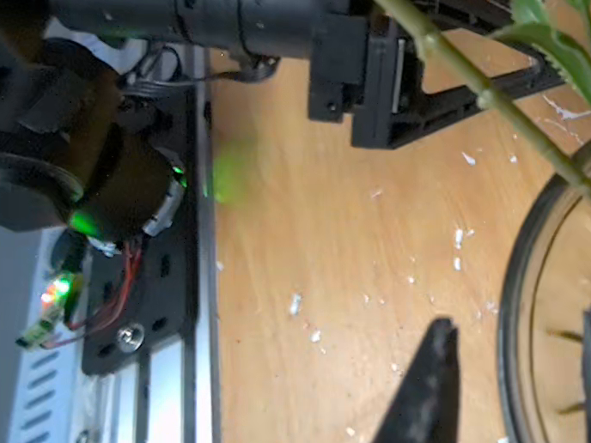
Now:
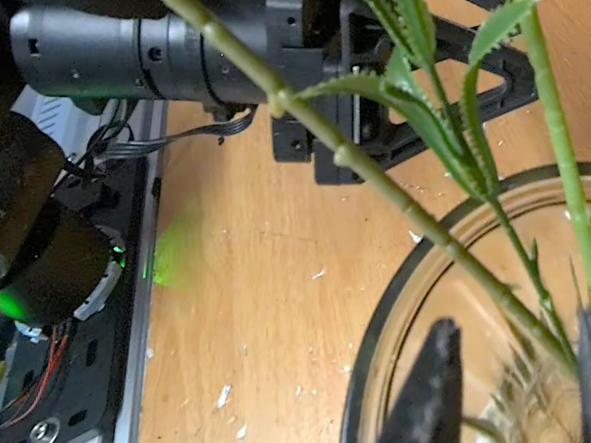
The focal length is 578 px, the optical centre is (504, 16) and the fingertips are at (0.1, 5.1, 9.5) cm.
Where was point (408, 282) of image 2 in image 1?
[541, 219]
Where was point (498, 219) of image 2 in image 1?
out of view
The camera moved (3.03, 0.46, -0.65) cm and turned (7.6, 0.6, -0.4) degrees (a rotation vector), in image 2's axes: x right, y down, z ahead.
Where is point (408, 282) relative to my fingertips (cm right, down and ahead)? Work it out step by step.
Same point in image 1: (541, 219)
Lens distortion: small
Without the rotation = (541, 219) rotated by (-7.6, -0.6, 0.4) degrees = (535, 310)
Disparity in x = 535 - 408 = 127 px
Pixels from centre = 535 - 504 = 31 px
Depth = (focal length * move right - pixels from centre * move ahead) / disparity = (578 * 3.03 - 31 * (-0.65)) / 127 = (1751.34 - (-20.15)) / 127 = 1771.49 / 127 = 13.9 cm
Right of the camera: about -2.3 cm
Down from the camera: about 6.0 cm
From the fingertips = (right, down, depth) - fingertips = (-2.3, 6.0, 13.9) - (0.1, 5.1, 9.5) = (-2.4, 0.9, 4.4) cm
Between the fingers? no
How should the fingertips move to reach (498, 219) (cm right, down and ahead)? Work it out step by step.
Same point in image 1: out of view, so can't triangulate
Estimated depth: about 14.7 cm
Right of the camera: about -0.2 cm
Down from the camera: about 4.8 cm
From the fingertips = (right, down, depth) - fingertips = (-0.2, 4.8, 14.7) - (0.1, 5.1, 9.5) = (-0.3, -0.3, 5.2) cm
Between the fingers? no
